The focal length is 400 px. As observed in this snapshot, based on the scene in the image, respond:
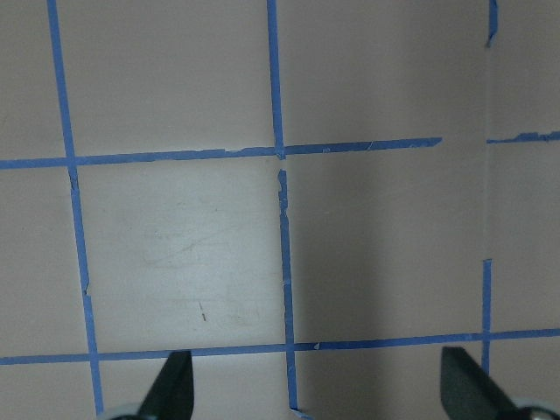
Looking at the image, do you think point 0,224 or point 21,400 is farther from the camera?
point 21,400

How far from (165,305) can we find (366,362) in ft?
0.84

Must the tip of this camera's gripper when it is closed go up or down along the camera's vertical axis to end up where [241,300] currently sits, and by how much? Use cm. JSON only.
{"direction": "down", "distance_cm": 5.2}

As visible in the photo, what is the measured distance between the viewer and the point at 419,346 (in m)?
0.50

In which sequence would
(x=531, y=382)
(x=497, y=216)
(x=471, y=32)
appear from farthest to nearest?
(x=531, y=382) > (x=497, y=216) > (x=471, y=32)

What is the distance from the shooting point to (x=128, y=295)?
0.49 m

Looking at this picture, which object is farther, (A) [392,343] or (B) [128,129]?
(A) [392,343]

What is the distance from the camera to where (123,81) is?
45.2cm

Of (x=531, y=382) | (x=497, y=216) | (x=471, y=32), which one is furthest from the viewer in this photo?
(x=531, y=382)

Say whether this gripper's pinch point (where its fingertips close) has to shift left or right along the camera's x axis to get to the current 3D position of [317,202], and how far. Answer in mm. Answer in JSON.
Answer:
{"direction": "right", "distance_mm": 27}

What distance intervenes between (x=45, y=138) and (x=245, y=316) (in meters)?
0.31

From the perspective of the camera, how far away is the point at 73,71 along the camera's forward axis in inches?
17.70

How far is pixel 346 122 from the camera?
0.46m

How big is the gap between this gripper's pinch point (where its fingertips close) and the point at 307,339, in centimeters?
35.1

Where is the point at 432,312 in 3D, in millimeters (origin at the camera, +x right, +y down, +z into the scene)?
(181, 126, 493)

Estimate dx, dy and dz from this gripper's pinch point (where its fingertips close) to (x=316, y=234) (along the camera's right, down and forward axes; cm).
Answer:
(2.7, -2.8, 31.8)

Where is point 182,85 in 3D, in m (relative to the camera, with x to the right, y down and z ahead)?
(-0.113, -0.139, 0.453)

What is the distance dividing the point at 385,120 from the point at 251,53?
168mm

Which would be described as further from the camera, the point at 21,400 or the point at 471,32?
the point at 21,400

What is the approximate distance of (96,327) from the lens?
1.614 feet

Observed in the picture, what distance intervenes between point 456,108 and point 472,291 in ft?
0.72

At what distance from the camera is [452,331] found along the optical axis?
1.630ft

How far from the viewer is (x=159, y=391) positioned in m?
0.12

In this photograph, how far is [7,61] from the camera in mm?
447

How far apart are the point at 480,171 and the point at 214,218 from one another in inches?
12.36

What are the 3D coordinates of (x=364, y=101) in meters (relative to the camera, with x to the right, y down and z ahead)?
(0.091, -0.121, 0.457)

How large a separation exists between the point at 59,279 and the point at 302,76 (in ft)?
1.22
